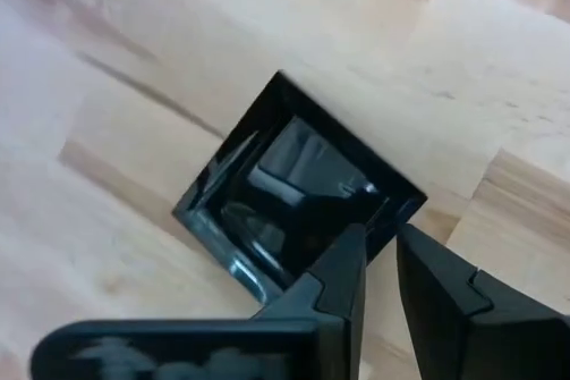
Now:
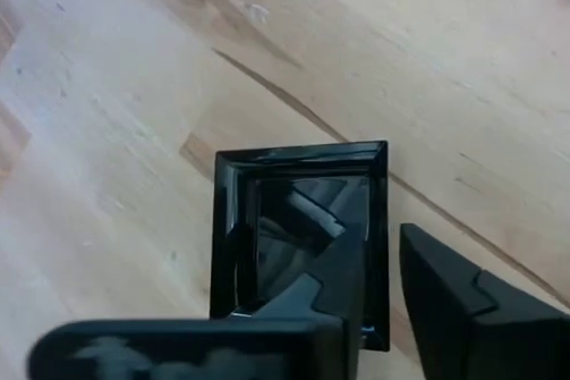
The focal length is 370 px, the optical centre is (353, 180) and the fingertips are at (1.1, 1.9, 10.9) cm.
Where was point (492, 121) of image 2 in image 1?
[337, 95]
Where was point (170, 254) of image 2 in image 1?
[70, 262]
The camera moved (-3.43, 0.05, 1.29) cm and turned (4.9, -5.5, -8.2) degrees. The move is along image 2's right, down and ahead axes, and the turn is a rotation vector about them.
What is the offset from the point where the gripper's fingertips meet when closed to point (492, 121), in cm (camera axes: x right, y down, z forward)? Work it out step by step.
Match in image 1: (337, 95)
Lens distortion: small
With the camera's turn undone = (337, 95) rotated by (-4.9, 5.5, 8.2) degrees = (382, 129)
Disparity in x = 382 - 492 = -110 px
Pixels from centre = 382 - 353 = 29 px
Depth = (focal length * move right - pixels from centre * move ahead) / disparity = (370 * (-3.43) - 29 * 1.29) / (-110) = (-1269.1 - 37.41) / (-110) = -1306.51 / (-110) = 11.9 cm
Right of the camera = (x - centre x) * depth / focal length = (492 - 353) * 11.9 / 370 = 4.5 cm
Down from the camera = (y - centre y) * depth / focal length = (121 - 180) * 11.9 / 370 = -1.9 cm
From the fingertips = (right, down, depth) - fingertips = (4.5, -1.9, 11.9) - (1.1, 1.9, 10.9) = (3.4, -3.8, 1.0) cm
If I closed now, would that point be between the fingertips? no
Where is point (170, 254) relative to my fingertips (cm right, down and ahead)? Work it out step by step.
Match in image 1: (70, 262)
Lens distortion: small
With the camera's turn undone = (70, 262) rotated by (-4.9, 5.5, 8.2) degrees = (108, 252)
Disparity in x = 108 - 170 = -62 px
Pixels from centre = 108 - 353 = -245 px
Depth = (focal length * move right - pixels from centre * move ahead) / disparity = (370 * (-3.43) - (-245) * 1.29) / (-62) = (-1269.1 - (-316.05)) / (-62) = -953.05 / (-62) = 15.4 cm
Right of the camera = (x - centre x) * depth / focal length = (170 - 353) * 15.4 / 370 = -7.6 cm
Down from the camera = (y - centre y) * depth / focal length = (254 - 180) * 15.4 / 370 = 3.1 cm
From the fingertips = (right, down, depth) - fingertips = (-7.6, 3.1, 15.4) - (1.1, 1.9, 10.9) = (-8.7, 1.2, 4.5) cm
If I closed now, would that point be between the fingertips? no
